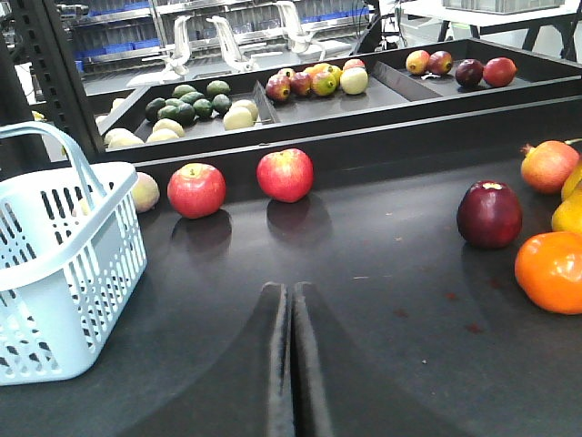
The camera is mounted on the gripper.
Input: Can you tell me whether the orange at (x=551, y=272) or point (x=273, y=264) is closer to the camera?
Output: the orange at (x=551, y=272)
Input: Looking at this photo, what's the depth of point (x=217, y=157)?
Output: 86.8 cm
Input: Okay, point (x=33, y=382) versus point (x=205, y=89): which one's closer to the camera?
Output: point (x=33, y=382)
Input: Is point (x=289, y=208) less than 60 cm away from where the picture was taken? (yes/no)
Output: no
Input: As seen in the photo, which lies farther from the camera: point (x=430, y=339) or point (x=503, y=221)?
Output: point (x=503, y=221)
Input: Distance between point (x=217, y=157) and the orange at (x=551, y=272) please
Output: 59.9 cm
